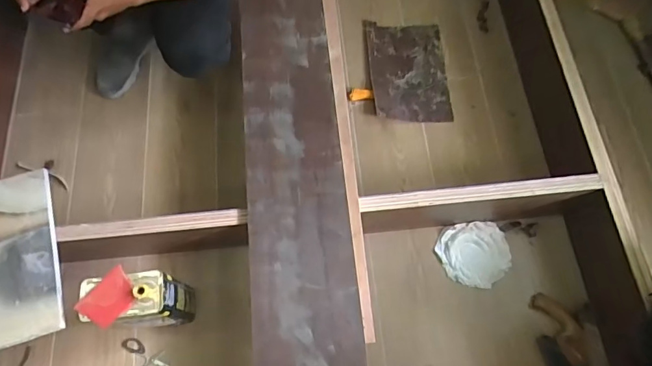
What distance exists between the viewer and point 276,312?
0.929m

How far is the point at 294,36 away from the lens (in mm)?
1154

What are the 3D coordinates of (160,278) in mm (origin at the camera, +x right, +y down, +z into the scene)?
(-346, 198, 943)

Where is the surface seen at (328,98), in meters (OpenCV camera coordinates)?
(0.007, -0.205, 1.103)

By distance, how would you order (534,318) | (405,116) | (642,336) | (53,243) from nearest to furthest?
1. (642,336)
2. (53,243)
3. (534,318)
4. (405,116)

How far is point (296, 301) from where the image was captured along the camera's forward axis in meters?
0.937

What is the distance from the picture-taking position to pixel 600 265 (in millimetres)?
1022

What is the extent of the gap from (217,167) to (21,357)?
66.8 centimetres

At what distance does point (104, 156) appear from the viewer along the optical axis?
4.258ft

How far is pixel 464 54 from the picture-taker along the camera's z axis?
138.1cm

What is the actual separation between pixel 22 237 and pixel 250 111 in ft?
1.893

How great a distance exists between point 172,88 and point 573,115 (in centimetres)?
110.0

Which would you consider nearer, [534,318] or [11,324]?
[11,324]

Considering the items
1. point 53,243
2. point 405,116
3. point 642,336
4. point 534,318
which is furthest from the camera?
point 405,116

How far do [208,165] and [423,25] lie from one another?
2.589ft

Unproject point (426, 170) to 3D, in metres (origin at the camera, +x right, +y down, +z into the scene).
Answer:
(0.279, -0.033, 1.248)

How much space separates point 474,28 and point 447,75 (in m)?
0.177

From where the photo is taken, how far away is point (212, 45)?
45.19 inches

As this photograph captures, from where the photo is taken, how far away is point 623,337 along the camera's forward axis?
3.198ft

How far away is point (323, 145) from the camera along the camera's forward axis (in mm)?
1055

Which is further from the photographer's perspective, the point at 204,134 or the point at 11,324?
the point at 204,134

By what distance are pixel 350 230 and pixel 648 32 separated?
3.338 feet
